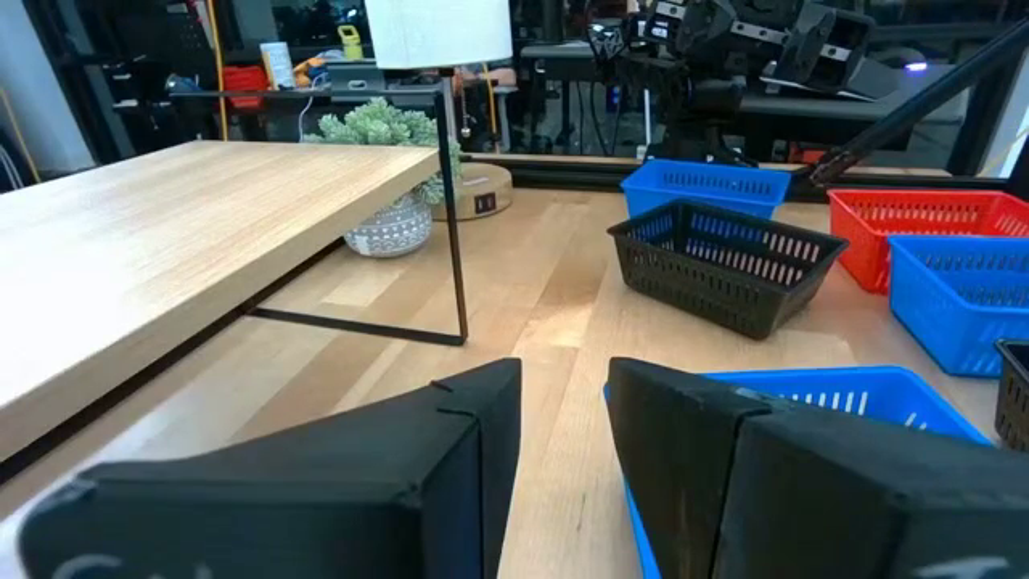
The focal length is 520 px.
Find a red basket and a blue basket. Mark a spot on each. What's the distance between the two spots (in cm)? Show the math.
Red basket: at (973, 217), depth ≈ 54.5 cm
Blue basket: at (684, 177), depth ≈ 65.2 cm
Gap across the image ≈ 28.2 cm
Depth gap = 65.2 − 54.5 = 10.7 cm
Distance = √(gap across the image² + depth gap²) = √(28.2² + 10.7²) = 30.2 cm
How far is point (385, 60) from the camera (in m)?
0.598
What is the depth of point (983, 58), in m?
0.588
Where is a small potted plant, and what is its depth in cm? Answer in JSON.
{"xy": [391, 234], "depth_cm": 58.2}
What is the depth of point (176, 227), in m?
0.232
